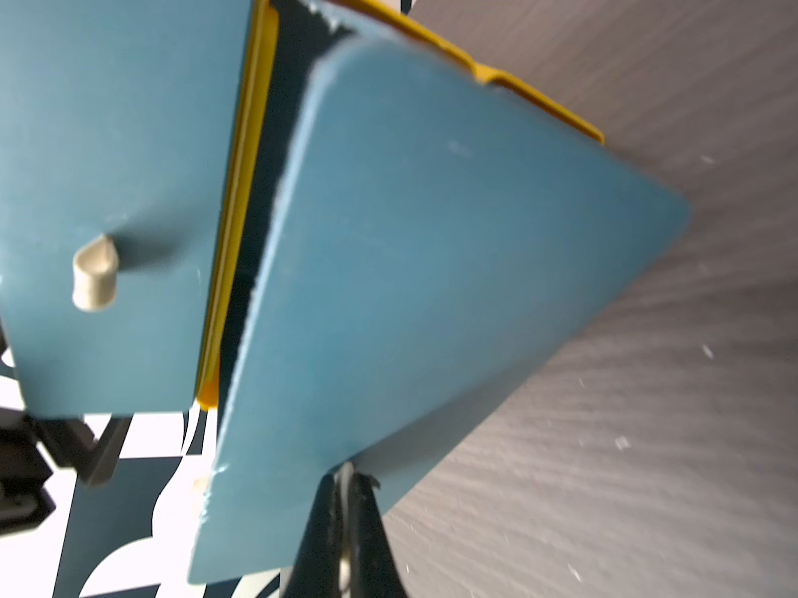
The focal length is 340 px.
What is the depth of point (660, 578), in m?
0.117
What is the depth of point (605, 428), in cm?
13.8
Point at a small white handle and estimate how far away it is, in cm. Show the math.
Pixel: (97, 258)
Edges: (95, 311), (96, 238)
Apparent span = sqrt((96 - 95)^2 + (311 - 238)^2) = 73 px
Physical span ≈ 2.2 cm
Depth = focal length * physical span / apparent span = 340 * 2.2 / 73 = 10.2 cm
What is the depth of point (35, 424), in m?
0.204
